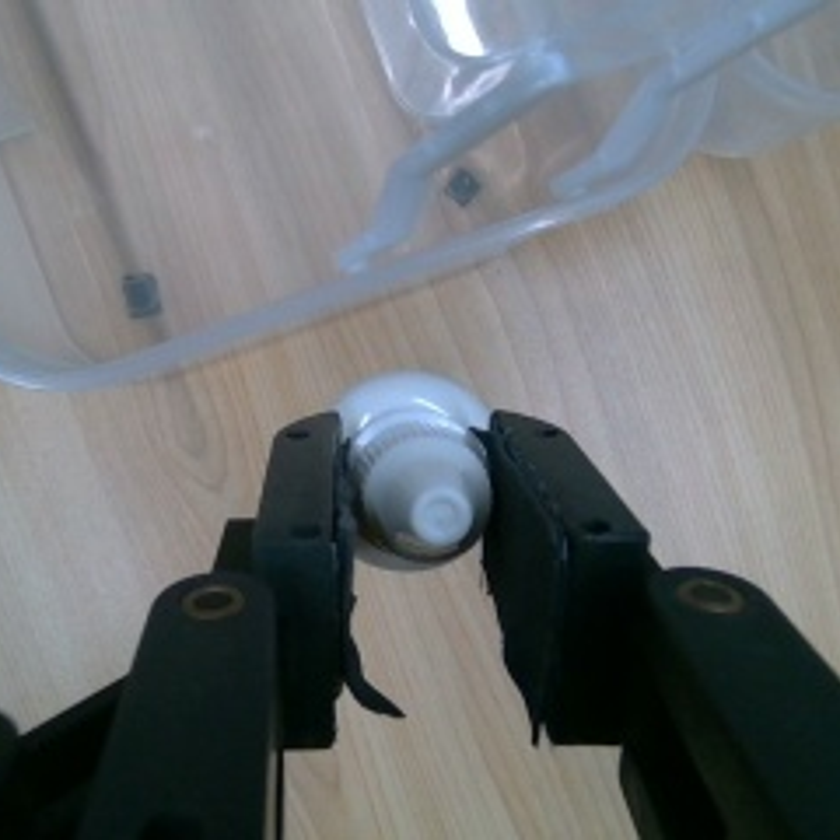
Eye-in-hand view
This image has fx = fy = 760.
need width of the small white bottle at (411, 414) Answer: around 17 mm
